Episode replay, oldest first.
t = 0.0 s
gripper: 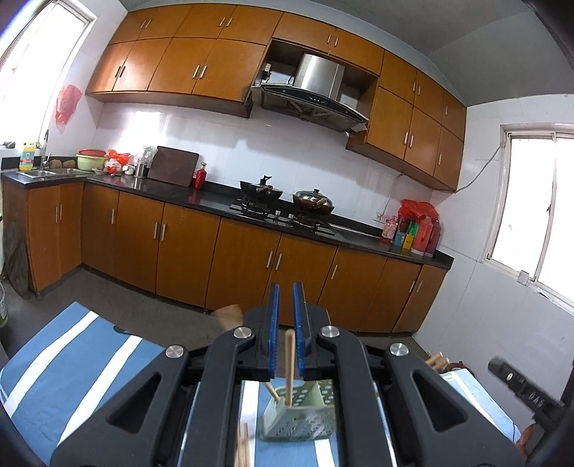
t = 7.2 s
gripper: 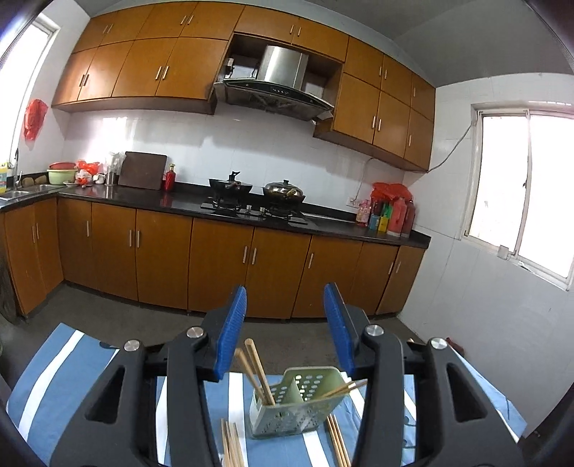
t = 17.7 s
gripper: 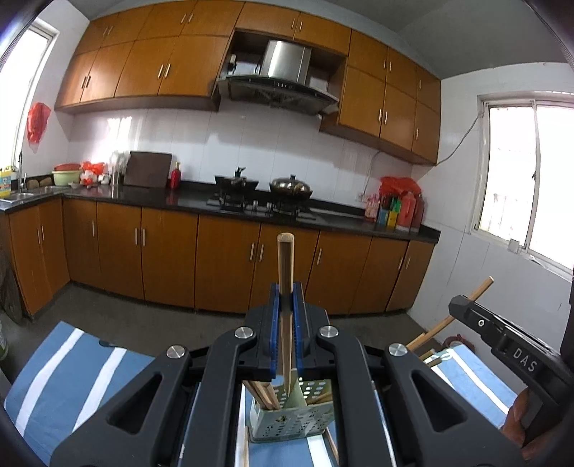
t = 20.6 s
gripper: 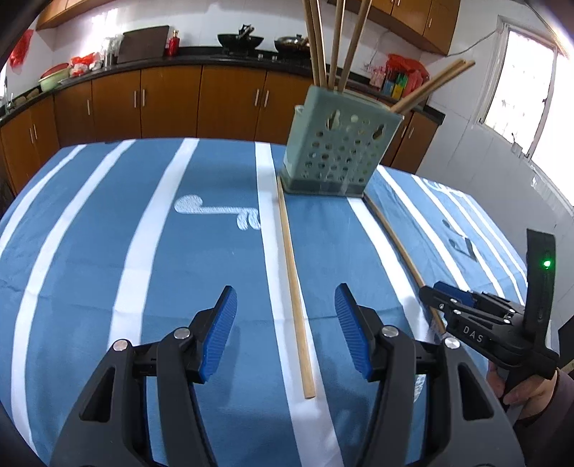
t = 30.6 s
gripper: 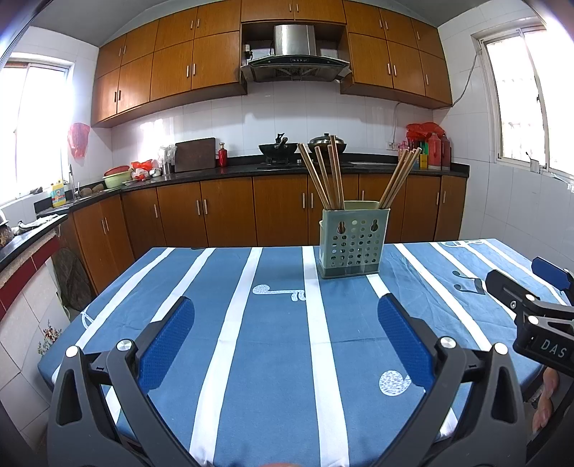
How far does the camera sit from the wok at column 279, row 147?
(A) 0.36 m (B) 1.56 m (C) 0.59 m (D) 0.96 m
B
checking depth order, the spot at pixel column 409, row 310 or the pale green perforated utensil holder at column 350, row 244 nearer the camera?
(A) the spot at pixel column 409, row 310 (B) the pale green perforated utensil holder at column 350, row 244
A
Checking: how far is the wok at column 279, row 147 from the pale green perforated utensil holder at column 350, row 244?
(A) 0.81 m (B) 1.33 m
B
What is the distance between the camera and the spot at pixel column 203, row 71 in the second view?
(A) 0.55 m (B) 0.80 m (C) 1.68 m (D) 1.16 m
D
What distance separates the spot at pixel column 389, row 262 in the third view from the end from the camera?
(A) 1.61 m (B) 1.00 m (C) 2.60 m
A
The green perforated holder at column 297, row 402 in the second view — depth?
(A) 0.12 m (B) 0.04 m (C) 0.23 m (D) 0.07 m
C
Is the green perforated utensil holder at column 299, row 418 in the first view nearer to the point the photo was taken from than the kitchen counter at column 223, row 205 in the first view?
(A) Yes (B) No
A
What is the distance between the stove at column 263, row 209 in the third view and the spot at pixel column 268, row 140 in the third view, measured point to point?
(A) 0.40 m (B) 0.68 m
B
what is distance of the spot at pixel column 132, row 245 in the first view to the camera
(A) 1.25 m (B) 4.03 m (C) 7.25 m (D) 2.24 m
A
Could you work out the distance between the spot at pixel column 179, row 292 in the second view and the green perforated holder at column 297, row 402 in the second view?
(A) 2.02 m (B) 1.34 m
B
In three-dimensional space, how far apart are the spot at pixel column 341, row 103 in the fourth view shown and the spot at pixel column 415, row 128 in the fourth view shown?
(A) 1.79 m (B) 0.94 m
A
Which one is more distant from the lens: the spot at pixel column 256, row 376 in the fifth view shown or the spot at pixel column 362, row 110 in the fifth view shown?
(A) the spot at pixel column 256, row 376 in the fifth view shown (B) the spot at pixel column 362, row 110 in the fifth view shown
B
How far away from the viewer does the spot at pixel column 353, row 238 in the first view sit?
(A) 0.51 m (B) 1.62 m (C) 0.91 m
B
